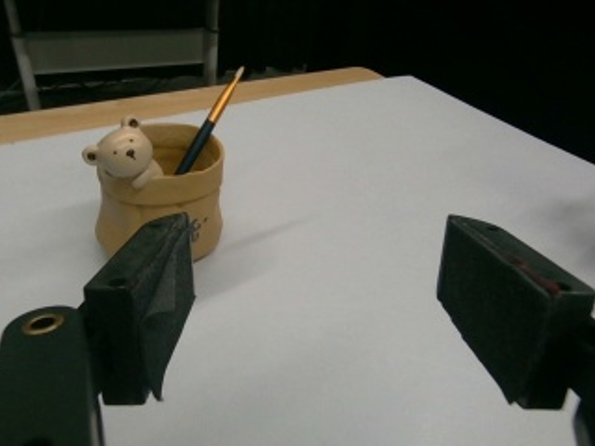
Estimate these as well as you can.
Question: The surface at (276, 367) — depth? Roughly is fine.
Answer: The surface at (276, 367) sits about 230mm away.

Question: How far away from the viewer does the thin paintbrush at pixel (209, 121) sit? Roughly is fine.
Answer: That's 264mm.

Question: Measure the straight-line distance from the surface at (2, 313) to the thin paintbrush at pixel (209, 121). Roughly is fine.
Answer: ~168mm

Question: Which is the more faraway one, the surface at (175, 75) or the surface at (277, 279)?
Answer: The surface at (175, 75) is deeper.

Question: Need depth of the surface at (248, 287) from the camera. Roughly is fine.
Answer: 273mm, roughly.

Question: Depth reading at the surface at (320, 270)? Roughly is fine.
Answer: I'd say 300mm.

Question: Distance from camera to the surface at (75, 274): does it exceed 100mm?
Answer: Yep

Question: the depth at the surface at (2, 313)? Roughly is fine.
Answer: That's 220mm.

